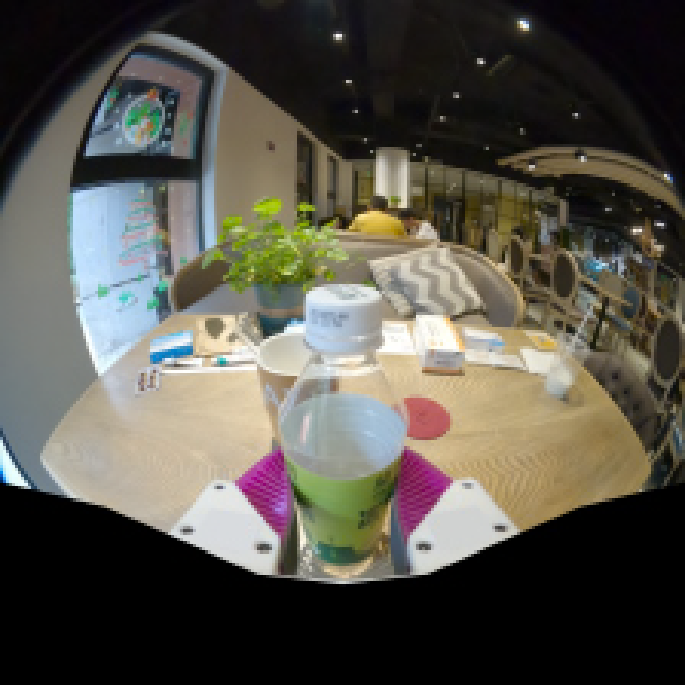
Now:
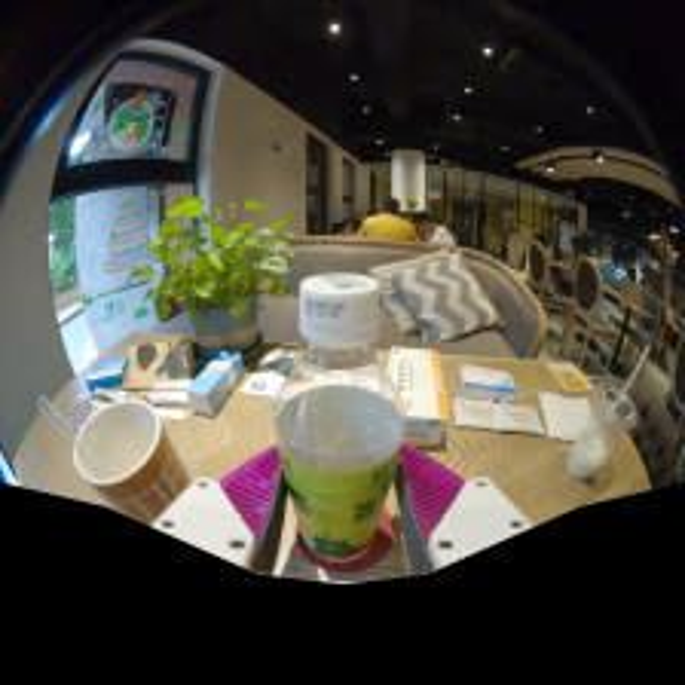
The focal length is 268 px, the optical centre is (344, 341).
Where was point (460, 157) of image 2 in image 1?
[442, 154]
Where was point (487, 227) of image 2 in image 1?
[466, 221]
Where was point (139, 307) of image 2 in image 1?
[150, 298]
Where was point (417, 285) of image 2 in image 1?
[412, 276]
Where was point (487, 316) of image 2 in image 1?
[473, 301]
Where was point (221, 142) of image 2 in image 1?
[224, 141]
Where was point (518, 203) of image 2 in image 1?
[499, 198]
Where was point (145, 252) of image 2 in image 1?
[155, 246]
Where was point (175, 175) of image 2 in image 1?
[182, 172]
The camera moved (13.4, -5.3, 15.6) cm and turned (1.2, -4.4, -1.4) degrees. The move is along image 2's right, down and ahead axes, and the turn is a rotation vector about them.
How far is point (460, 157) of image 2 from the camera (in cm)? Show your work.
In image 1: (442, 154)
Lens distortion: too large to triangulate
Estimated depth ≈ 427.0 cm
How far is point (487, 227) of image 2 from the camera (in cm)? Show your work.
In image 1: (466, 221)
Lens distortion: too large to triangulate
Estimated depth ≈ 510.3 cm
